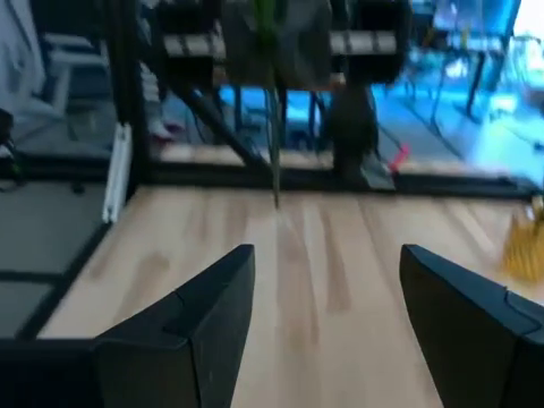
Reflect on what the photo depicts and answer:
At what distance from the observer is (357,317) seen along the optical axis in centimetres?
40.5

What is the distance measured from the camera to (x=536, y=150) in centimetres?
344.5

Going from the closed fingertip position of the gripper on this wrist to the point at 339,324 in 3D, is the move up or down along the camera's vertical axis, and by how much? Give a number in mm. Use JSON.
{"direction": "down", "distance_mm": 113}

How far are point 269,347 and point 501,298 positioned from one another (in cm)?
32.8

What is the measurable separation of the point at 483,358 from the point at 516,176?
0.808m

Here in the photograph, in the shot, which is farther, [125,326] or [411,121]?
[411,121]

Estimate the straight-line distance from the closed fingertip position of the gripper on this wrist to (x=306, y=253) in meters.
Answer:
0.400

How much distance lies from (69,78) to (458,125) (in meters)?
3.741

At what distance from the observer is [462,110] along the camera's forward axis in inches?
168.18

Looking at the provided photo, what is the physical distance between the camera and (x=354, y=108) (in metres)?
0.581

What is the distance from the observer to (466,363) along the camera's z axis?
7.3 cm

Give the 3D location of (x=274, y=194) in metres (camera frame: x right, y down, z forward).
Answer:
(0.006, -0.017, 0.631)

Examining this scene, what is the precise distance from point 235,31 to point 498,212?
0.583m

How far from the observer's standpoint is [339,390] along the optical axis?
329mm

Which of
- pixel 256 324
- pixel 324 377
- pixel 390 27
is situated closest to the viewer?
pixel 390 27

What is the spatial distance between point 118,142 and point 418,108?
14.248 ft

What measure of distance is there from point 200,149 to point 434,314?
2.500 ft

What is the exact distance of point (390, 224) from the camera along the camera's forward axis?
1.894ft

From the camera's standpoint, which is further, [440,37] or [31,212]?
[440,37]

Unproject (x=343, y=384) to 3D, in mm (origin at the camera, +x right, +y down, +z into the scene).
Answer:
(66, 165, 334)

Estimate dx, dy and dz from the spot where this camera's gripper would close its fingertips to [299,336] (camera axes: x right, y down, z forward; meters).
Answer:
(0.010, 0.119, 0.274)

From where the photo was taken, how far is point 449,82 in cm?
415.9

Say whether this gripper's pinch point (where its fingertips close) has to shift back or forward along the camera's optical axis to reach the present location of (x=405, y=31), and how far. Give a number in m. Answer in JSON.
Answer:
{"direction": "forward", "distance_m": 0.144}

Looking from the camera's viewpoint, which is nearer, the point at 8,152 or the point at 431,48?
the point at 8,152

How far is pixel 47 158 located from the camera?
69.2 centimetres

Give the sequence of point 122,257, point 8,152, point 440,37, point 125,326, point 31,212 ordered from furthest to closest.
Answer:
point 440,37 → point 8,152 → point 31,212 → point 122,257 → point 125,326

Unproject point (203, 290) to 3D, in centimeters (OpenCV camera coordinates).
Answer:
(-1.4, 1.8, 7.7)
